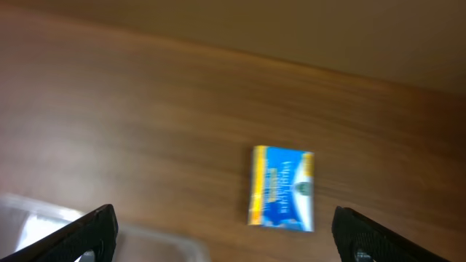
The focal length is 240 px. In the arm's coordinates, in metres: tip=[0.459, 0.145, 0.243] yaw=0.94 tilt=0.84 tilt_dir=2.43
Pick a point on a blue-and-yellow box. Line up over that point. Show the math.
Blue-and-yellow box: pixel (283, 188)
Where the gripper would land: (214, 227)
Gap right in the image ≈ 0.095 m
Gap up in the image ≈ 0.051 m
Image right, in the arm's axes = (cos(yaw), sin(yaw)) = (cos(0.94), sin(0.94)) = (0.590, 0.808)
Image up, in the arm's axes = (-sin(yaw), cos(yaw)) = (-0.808, 0.590)
Move = gap right × image right + gap up × image up = 0.095 × (0.590, 0.808) + 0.051 × (-0.808, 0.590) = (0.015, 0.107) m
Target = tip + move = (0.459, 0.145) + (0.015, 0.107) = (0.474, 0.252) m
Length of the move = √(0.015² + 0.107²) = 0.108 m
Already lined up (within 0.02 m)? 0.108 ≥ 0.02, so no
